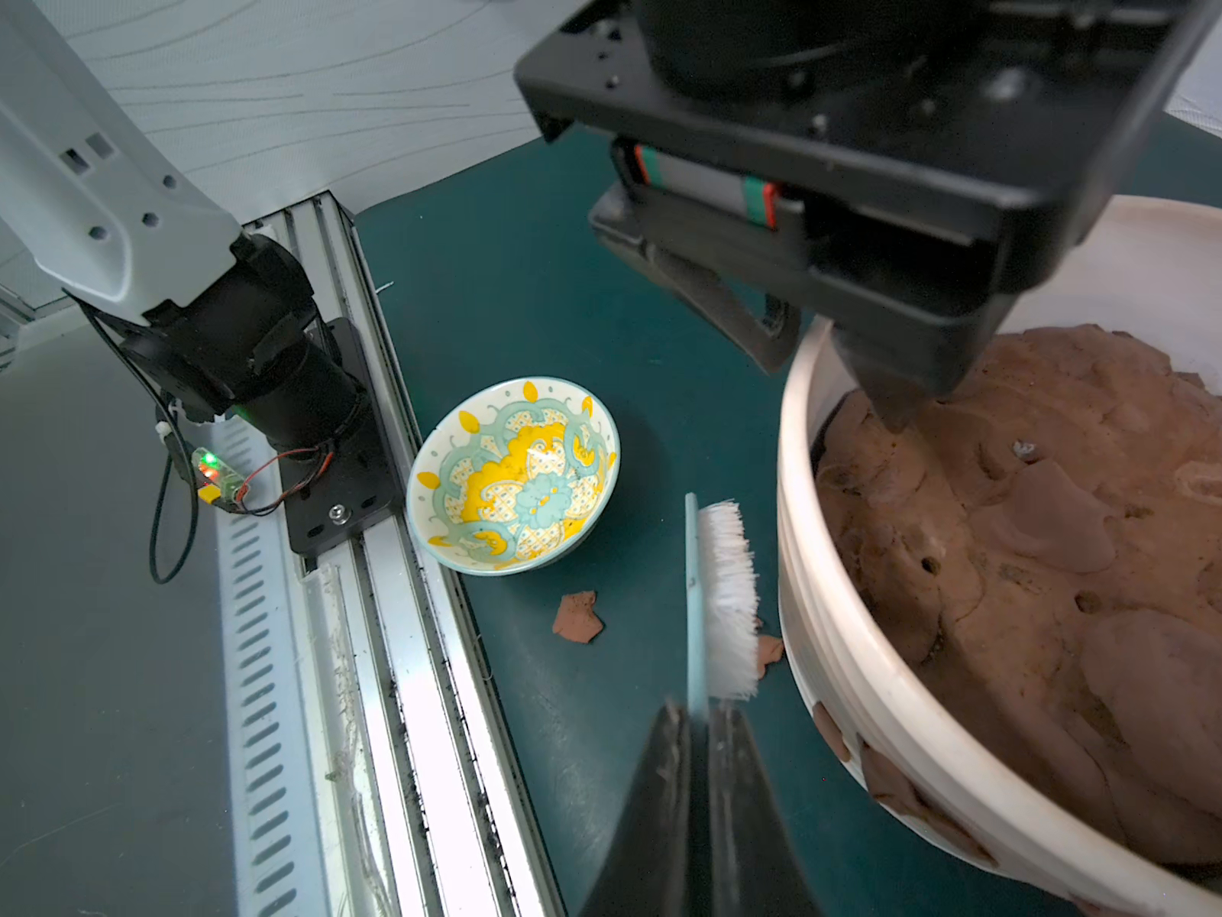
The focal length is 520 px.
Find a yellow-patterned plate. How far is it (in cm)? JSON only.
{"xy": [516, 466], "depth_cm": 36.2}
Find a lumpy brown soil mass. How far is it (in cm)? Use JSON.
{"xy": [1102, 558], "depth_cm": 18.3}
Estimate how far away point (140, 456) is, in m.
0.413
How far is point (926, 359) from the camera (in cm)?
10.0
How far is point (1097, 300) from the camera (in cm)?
22.2
